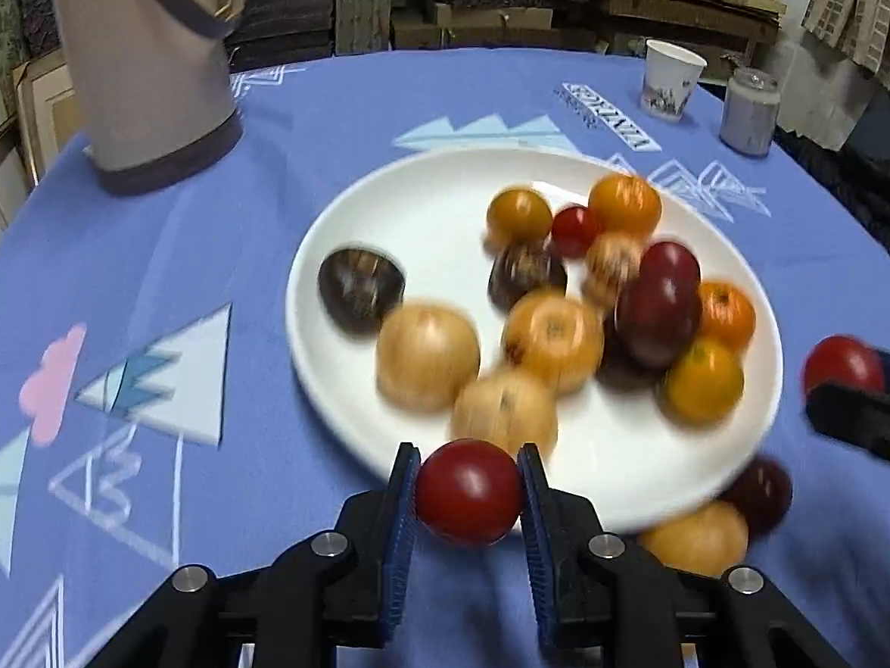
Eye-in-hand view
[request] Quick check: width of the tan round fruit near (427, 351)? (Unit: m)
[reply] The physical width of the tan round fruit near (427, 351) comes out to 0.043 m.
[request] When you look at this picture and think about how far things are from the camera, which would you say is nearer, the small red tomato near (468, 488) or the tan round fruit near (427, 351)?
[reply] When the small red tomato near (468, 488) and the tan round fruit near (427, 351) are compared by distance to the camera, the closer is the small red tomato.
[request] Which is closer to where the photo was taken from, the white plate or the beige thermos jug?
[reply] Of the white plate and the beige thermos jug, the one in front from the camera's view is the white plate.
